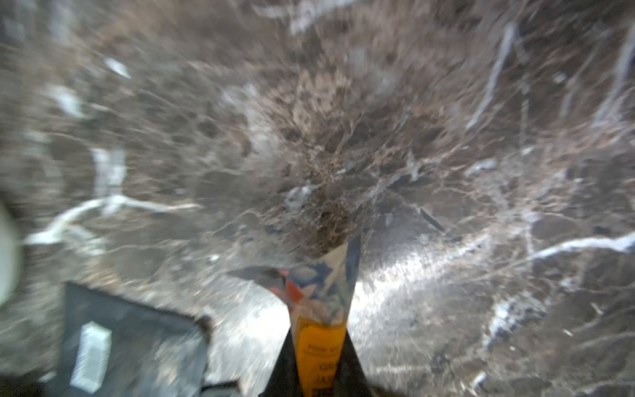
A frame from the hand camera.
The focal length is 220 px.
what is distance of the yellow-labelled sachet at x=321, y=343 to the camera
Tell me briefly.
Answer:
From where the picture was taken, the yellow-labelled sachet at x=321, y=343 is about 6.2 cm away.
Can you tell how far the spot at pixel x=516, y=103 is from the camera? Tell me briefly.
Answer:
Relative to the camera, the spot at pixel x=516, y=103 sits at a depth of 10.2 cm.
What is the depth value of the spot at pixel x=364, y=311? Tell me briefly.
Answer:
The spot at pixel x=364, y=311 is at a depth of 12.3 cm.
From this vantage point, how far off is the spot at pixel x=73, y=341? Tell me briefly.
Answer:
Measured from the camera, the spot at pixel x=73, y=341 is 13.3 cm away.
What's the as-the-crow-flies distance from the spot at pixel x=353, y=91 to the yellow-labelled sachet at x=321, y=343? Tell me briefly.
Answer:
Going straight from the spot at pixel x=353, y=91 to the yellow-labelled sachet at x=321, y=343 covers 9.6 cm.
